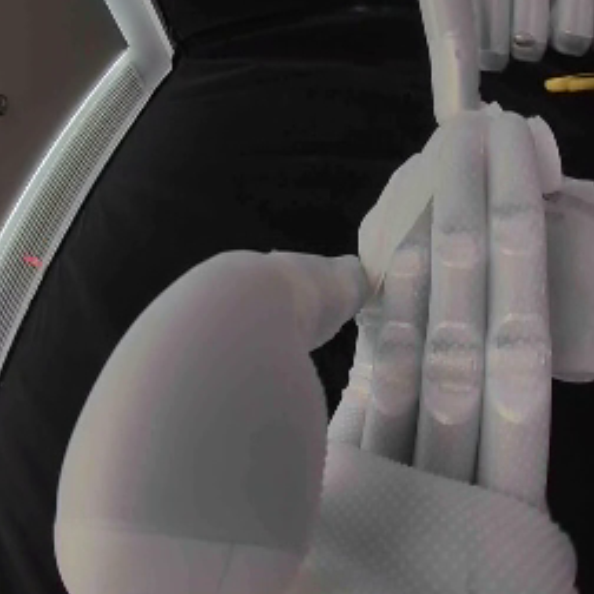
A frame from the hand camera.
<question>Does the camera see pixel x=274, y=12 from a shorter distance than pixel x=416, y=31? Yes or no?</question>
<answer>No.</answer>
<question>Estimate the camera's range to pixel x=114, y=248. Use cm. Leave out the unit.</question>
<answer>93.1</answer>
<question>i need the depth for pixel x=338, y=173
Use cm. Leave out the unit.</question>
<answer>78.5</answer>
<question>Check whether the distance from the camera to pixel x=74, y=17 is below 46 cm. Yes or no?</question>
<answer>No.</answer>
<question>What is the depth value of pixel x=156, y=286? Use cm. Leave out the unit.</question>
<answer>82.0</answer>
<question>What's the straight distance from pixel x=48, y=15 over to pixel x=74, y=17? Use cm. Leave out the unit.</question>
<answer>11.0</answer>
